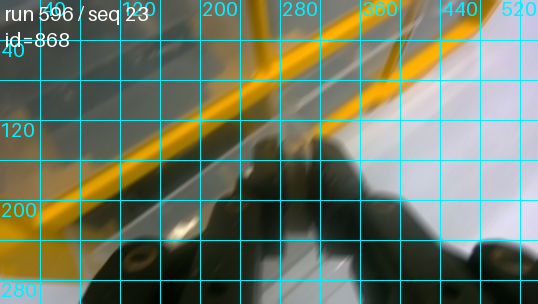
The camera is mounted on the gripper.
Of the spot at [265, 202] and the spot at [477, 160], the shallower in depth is the spot at [265, 202].
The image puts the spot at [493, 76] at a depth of 26.8 centimeters.
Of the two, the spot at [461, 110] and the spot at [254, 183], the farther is the spot at [461, 110].
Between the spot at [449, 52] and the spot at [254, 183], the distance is 28.1 centimeters.
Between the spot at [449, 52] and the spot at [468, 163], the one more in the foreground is the spot at [468, 163].
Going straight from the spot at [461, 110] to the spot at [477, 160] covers 5.1 centimeters.
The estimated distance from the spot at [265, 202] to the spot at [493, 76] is 30.5 centimeters.
